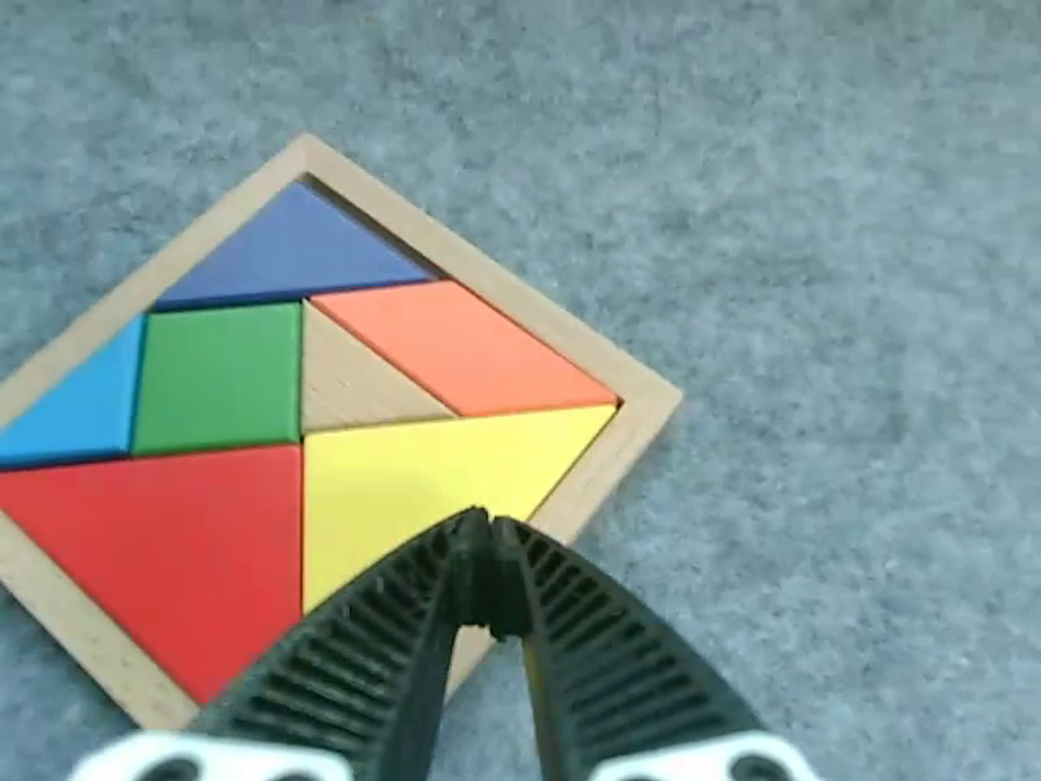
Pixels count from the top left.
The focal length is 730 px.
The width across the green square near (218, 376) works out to 35 mm.
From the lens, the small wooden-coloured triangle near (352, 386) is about 163 mm away.
